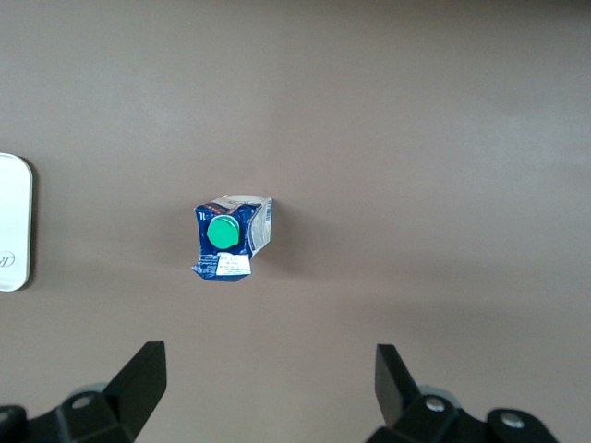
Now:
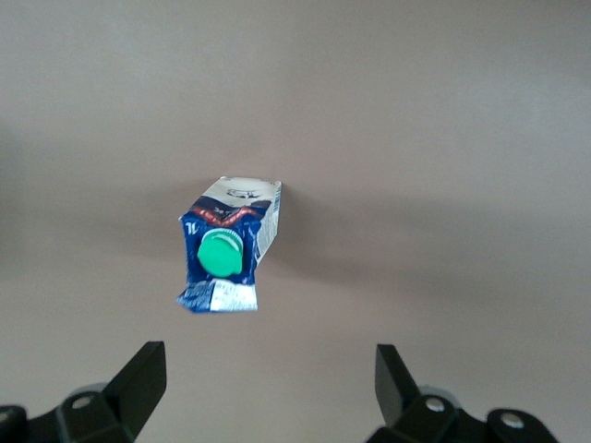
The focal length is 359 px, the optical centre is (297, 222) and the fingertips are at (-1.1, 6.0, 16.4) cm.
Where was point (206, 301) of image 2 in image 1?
[213, 269]
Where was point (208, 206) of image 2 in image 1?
[214, 206]
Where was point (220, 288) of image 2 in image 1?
[223, 259]
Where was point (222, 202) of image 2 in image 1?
[224, 206]
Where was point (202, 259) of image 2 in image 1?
[210, 236]
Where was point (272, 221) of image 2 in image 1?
[265, 227]
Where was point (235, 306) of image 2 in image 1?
[235, 271]
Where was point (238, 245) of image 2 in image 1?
[235, 225]
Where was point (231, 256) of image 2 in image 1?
[231, 233]
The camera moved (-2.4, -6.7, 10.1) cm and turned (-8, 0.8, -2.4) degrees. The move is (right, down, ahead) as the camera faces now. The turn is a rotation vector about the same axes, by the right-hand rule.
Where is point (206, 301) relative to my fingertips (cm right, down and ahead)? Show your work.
In image 1: (213, 269)
Lens distortion: small
Without the rotation = (213, 269) rotated by (8, -0.8, 2.4) degrees = (208, 215)
Shift in y = 215 - 301 = -86 px
Pixels from centre = 215 - 222 = -7 px
Depth = (focal length * move down - pixels from centre * move ahead) / shift = (359 * (-6.7) - (-7) * 10.1) / (-86) = (-2405.3 - (-70.7)) / (-86) = -2334.6 / (-86) = 27.1 cm
Right of the camera = (x - centre x) * depth / focal length = (206 - 297) * 27.1 / 359 = -6.9 cm
Down from the camera = (y - centre y) * depth / focal length = (301 - 222) * 27.1 / 359 = 6.0 cm
Offset = (right, down, depth) - fingertips = (-6.9, 6.0, 27.1) - (-1.1, 6.0, 16.4) = (-5.8, 0.0, 10.7) cm
Between the fingers? no
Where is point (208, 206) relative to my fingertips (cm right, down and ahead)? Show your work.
In image 1: (214, 206)
Lens distortion: small
Without the rotation = (214, 206) rotated by (8, -0.8, 2.4) degrees = (209, 151)
Shift in y = 151 - 206 = -55 px
Pixels from centre = 151 - 222 = -71 px
Depth = (focal length * move down - pixels from centre * move ahead) / shift = (359 * (-6.7) - (-71) * 10.1) / (-55) = (-2405.3 - (-717.1)) / (-55) = -1688.2 / (-55) = 30.7 cm
Right of the camera = (x - centre x) * depth / focal length = (208 - 297) * 30.7 / 359 = -7.6 cm
Down from the camera = (y - centre y) * depth / focal length = (206 - 222) * 30.7 / 359 = -1.4 cm
Offset = (right, down, depth) - fingertips = (-7.6, -1.4, 30.7) - (-1.1, 6.0, 16.4) = (-6.5, -7.4, 14.3) cm
Between the fingers? no
